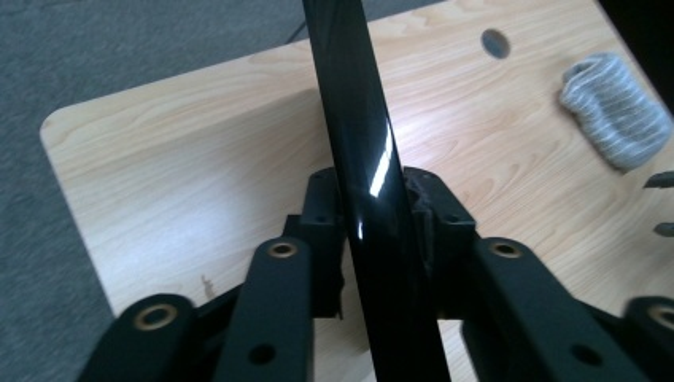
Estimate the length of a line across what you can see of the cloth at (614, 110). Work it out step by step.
Actual span ≈ 15.8 cm
Edges: (575, 65), (652, 155)
Apparent span = √((652 − 575)² + (155 − 65)²) = 118 px
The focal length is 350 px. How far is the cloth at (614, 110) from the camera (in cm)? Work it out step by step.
Distance = focal length × actual span / apparent span = 350 × 15.8 / 118 = 46.9 cm
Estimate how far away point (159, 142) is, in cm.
33.3
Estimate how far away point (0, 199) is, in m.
0.816
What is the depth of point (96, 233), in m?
0.301
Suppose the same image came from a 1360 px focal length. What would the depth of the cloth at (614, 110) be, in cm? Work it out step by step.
Distance = focal length × actual span / apparent span = 1360 × 15.8 / 118 = 182.1 cm
